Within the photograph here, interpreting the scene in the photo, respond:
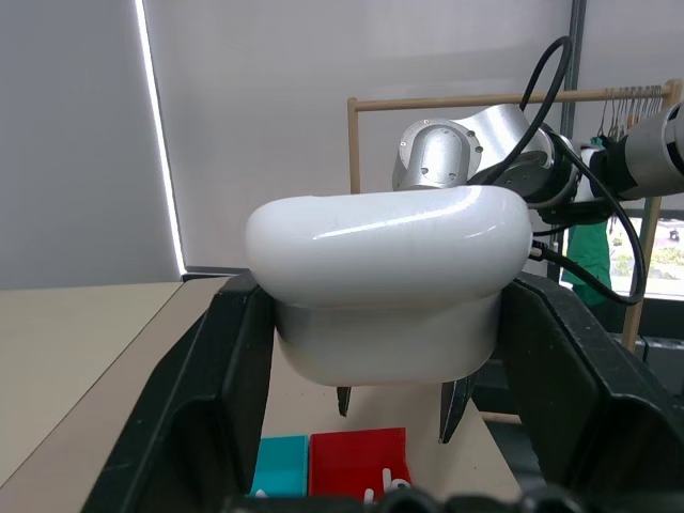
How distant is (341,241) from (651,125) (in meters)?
0.343

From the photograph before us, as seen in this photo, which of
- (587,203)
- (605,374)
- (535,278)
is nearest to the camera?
(605,374)

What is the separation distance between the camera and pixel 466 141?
29.3cm

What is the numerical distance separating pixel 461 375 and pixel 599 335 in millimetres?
34

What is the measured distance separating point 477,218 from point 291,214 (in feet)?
0.113

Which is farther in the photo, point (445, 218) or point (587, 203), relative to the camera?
point (587, 203)

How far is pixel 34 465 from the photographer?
33.1 cm

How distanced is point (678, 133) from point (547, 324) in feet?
1.012

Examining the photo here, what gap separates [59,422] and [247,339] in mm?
410

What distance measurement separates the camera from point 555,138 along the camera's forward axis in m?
0.322

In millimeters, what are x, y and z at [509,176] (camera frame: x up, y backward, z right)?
(63, -322, 128)

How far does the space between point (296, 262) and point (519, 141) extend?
259 mm

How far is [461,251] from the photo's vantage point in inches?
2.95

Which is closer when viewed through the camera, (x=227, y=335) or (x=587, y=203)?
(x=227, y=335)

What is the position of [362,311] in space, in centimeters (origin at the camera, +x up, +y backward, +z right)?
(-1.1, -8.8, 0.4)

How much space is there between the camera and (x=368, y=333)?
0.090m

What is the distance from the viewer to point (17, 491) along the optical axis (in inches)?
12.10

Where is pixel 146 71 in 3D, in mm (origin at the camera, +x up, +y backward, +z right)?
(525, -1162, -545)

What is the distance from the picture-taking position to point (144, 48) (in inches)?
45.19

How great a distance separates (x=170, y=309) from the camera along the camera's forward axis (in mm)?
602

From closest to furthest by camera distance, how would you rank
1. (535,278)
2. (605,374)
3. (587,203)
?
1. (605,374)
2. (535,278)
3. (587,203)

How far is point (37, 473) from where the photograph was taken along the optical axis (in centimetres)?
32.2

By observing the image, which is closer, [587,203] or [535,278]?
[535,278]
